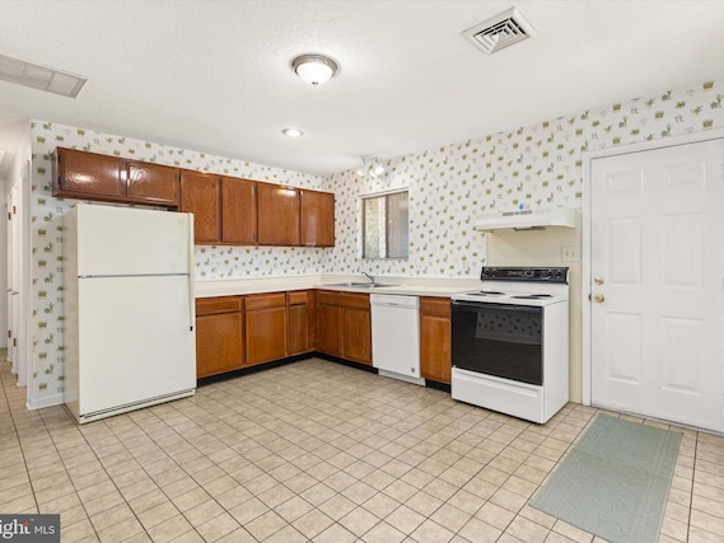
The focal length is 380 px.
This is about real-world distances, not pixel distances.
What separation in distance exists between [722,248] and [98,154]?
4905 millimetres

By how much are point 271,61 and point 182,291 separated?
2111 mm

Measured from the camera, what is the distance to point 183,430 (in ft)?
9.43

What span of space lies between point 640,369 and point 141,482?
346cm

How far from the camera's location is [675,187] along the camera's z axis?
8.75ft

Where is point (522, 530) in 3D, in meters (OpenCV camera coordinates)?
(0.73, 1.18, 1.71)

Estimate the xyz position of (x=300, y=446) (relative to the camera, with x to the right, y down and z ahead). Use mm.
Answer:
(-401, 1165, 2566)

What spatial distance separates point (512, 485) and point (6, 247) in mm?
6854

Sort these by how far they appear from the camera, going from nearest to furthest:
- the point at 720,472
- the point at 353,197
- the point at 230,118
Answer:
the point at 720,472 → the point at 230,118 → the point at 353,197

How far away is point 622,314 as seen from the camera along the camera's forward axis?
292 centimetres

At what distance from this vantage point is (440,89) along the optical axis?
2707 mm

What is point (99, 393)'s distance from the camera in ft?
10.1

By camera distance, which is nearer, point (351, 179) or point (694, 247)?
point (694, 247)

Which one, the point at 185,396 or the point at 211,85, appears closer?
the point at 211,85

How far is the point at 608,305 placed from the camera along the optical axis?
299 centimetres

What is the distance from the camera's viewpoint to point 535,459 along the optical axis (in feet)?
7.56

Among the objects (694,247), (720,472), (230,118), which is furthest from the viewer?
(230,118)

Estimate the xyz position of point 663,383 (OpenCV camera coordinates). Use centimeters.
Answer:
(224, 83, 274)

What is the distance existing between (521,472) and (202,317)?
3049 millimetres

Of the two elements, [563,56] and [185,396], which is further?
[185,396]

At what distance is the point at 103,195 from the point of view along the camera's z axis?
138 inches

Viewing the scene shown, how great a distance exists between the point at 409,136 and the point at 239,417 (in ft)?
9.68

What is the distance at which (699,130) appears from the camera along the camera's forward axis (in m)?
2.58
